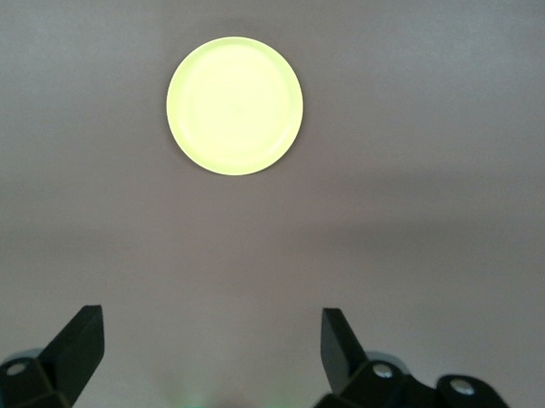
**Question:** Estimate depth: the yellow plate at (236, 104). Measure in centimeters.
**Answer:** 51.7 centimeters

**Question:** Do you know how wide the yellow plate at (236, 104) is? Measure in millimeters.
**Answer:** 187 millimeters

